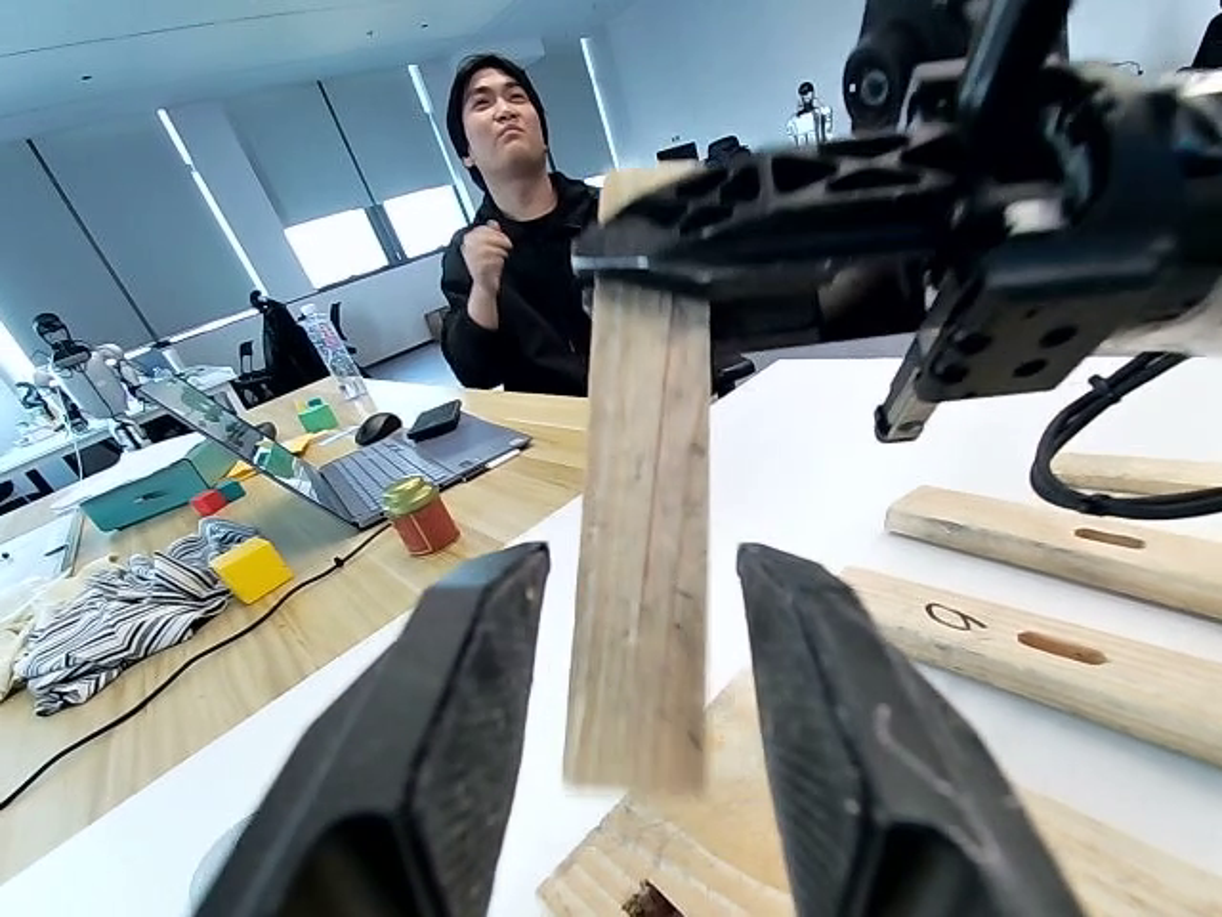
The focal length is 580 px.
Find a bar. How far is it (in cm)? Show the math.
Location: (640, 554)
Edges: (632, 787), (665, 294)
Span in the image = sqrt((665 - 632)^2 + (787 - 294)^2) = 494 px
Actual span: about 9.9 cm
Depth = focal length * actual span / span in the image = 580 * 9.9 / 494 = 11.6 cm
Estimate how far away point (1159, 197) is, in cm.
10.2
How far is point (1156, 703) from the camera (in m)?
0.221
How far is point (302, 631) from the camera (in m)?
0.513
